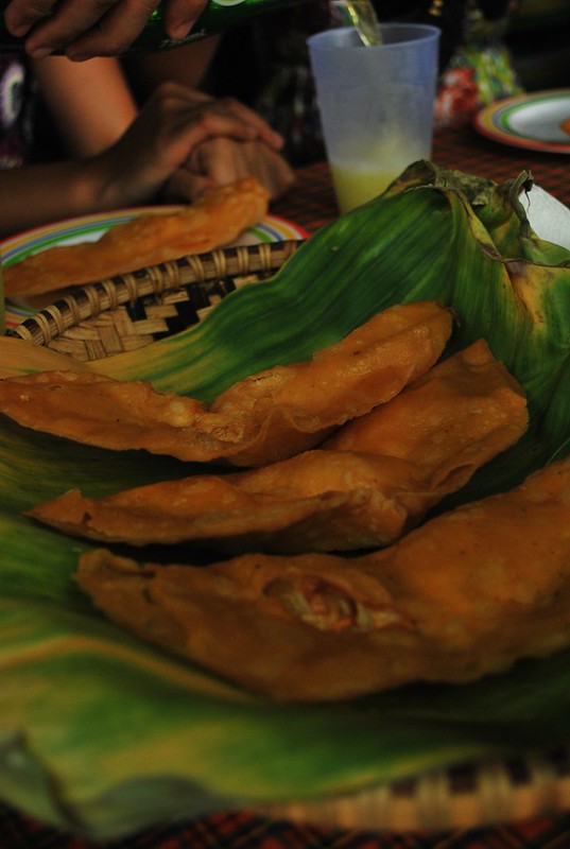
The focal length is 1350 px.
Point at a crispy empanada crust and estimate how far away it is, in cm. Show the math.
Position in the image: (326, 478)
Opposite edges: (33, 516), (525, 414)
Span in pixels = √((525 − 33)² + (516 − 414)²) = 502 px
True span ≈ 20.2 cm
Depth = focal length × true span ÷ span in pixels = 1350 × 20.2 ÷ 502 = 54.3 cm
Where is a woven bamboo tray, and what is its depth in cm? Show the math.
Position in the image: (149, 301)
Opposite edges: (9, 335), (299, 242)
Span in pixels = √((299 − 9)² + (335 − 242)²) = 305 px
True span ≈ 15.4 cm
Depth = focal length × true span ÷ span in pixels = 1350 × 15.4 ÷ 305 = 68.2 cm
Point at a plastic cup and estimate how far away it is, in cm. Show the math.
Position in the image: (375, 104)
Opposite edges: (360, 204), (385, 23)
Span in pixels = √((385 − 360)² + (204 − 23)²) = 183 px
True span ≈ 11.2 cm
Depth = focal length × true span ÷ span in pixels = 1350 × 11.2 ÷ 183 = 82.6 cm
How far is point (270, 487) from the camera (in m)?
0.552
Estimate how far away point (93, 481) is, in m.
0.588
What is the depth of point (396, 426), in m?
0.576
